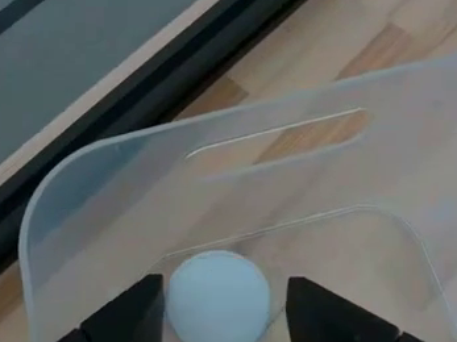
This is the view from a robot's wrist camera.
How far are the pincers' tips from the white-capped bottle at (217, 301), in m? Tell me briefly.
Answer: Measured from the fingertips, the white-capped bottle at (217, 301) is 0.008 m away.
